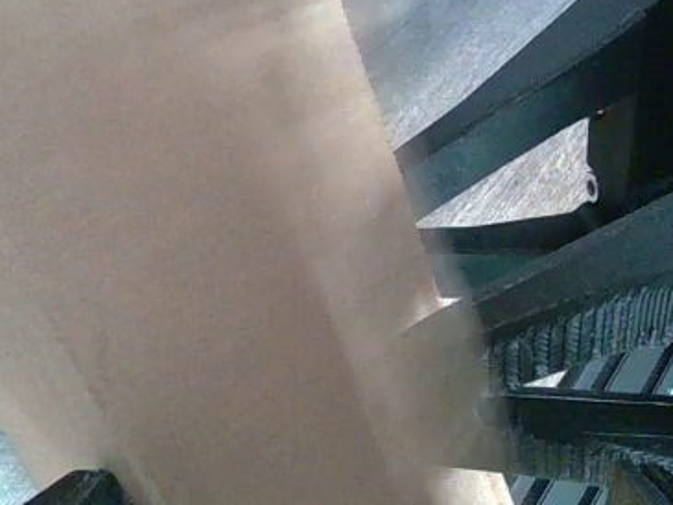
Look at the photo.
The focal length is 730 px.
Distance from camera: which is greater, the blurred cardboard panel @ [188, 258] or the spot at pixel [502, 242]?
the spot at pixel [502, 242]
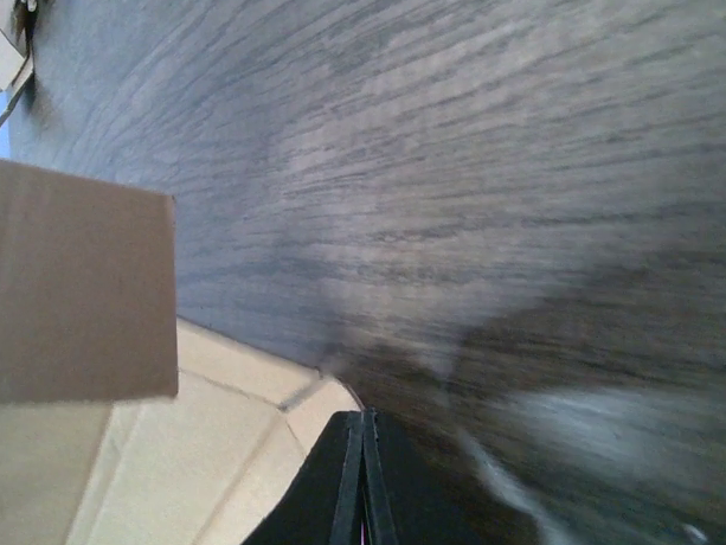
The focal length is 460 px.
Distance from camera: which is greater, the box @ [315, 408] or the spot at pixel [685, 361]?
the box @ [315, 408]
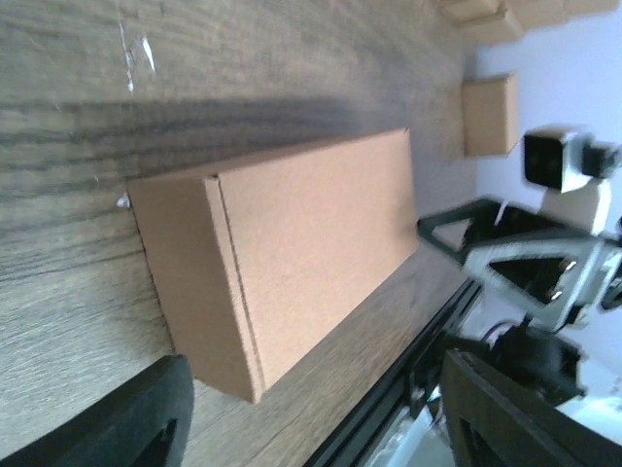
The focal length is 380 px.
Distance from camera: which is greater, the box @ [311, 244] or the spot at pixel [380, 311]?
the spot at pixel [380, 311]
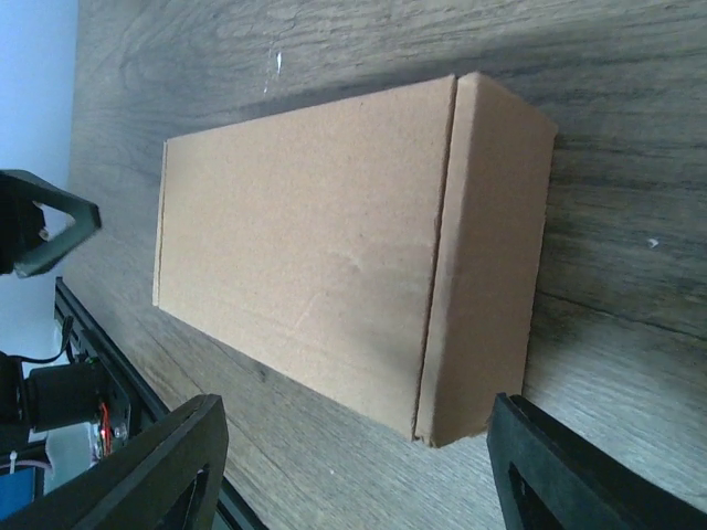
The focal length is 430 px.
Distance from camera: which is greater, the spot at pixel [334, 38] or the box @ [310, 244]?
the spot at pixel [334, 38]
